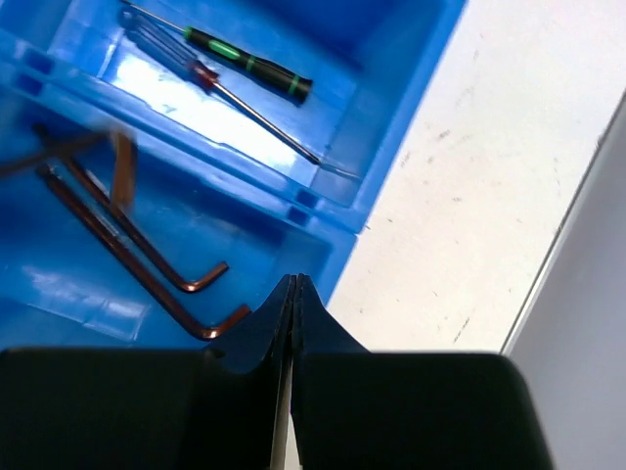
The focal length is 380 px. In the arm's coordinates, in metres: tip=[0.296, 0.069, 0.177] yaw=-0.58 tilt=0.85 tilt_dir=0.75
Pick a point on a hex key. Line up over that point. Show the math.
Hex key: pixel (201, 332)
Spot straight below the gripper: (251, 247)
Offset right in the picture ≈ -0.040 m
Offset up in the picture ≈ -0.065 m
Picture right, in the arm's axes = (cos(yaw), sin(yaw)) = (cos(-0.58), sin(-0.58)) = (0.836, -0.548)
Picture up, in the arm's axes = (-sin(yaw), cos(yaw)) = (0.548, 0.836)
Move = offset right × picture right + offset up × picture up = -0.040 × (0.836, -0.548) + (-0.065) × (0.548, 0.836) = (-0.069, -0.032) m
Goal = tip + move = (0.296, 0.069) + (-0.069, -0.032) = (0.227, 0.037) m
Length of the move = √((-0.069)² + (-0.032)²) = 0.076 m
Lined up before moving (within 0.02 m)? 0.076 ≥ 0.02, so no
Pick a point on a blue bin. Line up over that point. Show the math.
Blue bin: pixel (227, 193)
Spot straight below the gripper: (251, 247)
Offset right in the picture ≈ -0.023 m
Offset up in the picture ≈ 0.037 m
Picture right, in the arm's axes = (cos(yaw), sin(yaw)) = (cos(-0.58), sin(-0.58)) = (0.836, -0.548)
Picture up, in the arm's axes = (-sin(yaw), cos(yaw)) = (0.548, 0.836)
Move = offset right × picture right + offset up × picture up = -0.023 × (0.836, -0.548) + 0.037 × (0.548, 0.836) = (0.001, 0.044) m
Goal = tip + move = (0.296, 0.069) + (0.001, 0.044) = (0.297, 0.113) m
Length of the move = √(0.001² + 0.044²) = 0.044 m
Lined up before moving (within 0.02 m)? 0.044 ≥ 0.02, so no
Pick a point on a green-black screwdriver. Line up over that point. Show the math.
Green-black screwdriver: pixel (268, 72)
Spot straight below the gripper: (251, 247)
Offset right in the picture ≈ 0.010 m
Offset up in the picture ≈ 0.132 m
Picture right, in the arm's axes = (cos(yaw), sin(yaw)) = (cos(-0.58), sin(-0.58)) = (0.836, -0.548)
Picture up, in the arm's axes = (-sin(yaw), cos(yaw)) = (0.548, 0.836)
Move = offset right × picture right + offset up × picture up = 0.010 × (0.836, -0.548) + 0.132 × (0.548, 0.836) = (0.081, 0.105) m
Goal = tip + move = (0.296, 0.069) + (0.081, 0.105) = (0.377, 0.174) m
Length of the move = √(0.081² + 0.105²) = 0.133 m
Lined up before moving (within 0.02 m)? 0.133 ≥ 0.02, so no
